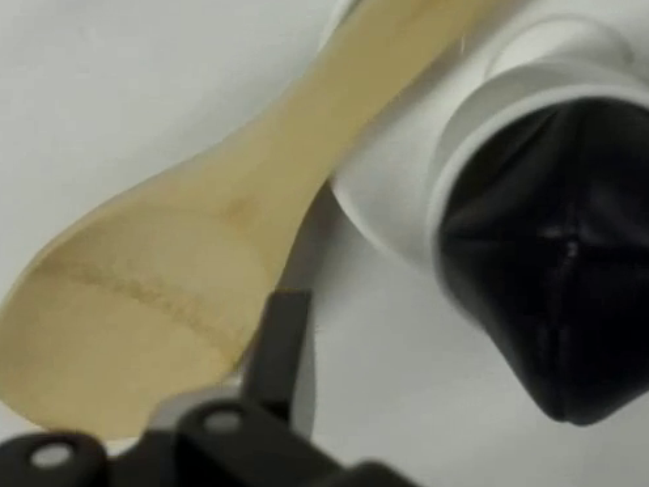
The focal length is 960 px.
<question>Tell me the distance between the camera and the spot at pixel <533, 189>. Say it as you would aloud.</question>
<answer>One hundred sixty-eight millimetres</answer>
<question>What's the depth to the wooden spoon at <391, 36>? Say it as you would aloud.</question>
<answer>Two hundred five millimetres</answer>
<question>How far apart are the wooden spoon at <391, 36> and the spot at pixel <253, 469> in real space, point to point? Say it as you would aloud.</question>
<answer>One hundred twenty-two millimetres</answer>
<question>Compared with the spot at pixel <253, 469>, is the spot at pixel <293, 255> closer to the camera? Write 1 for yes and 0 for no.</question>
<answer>0</answer>
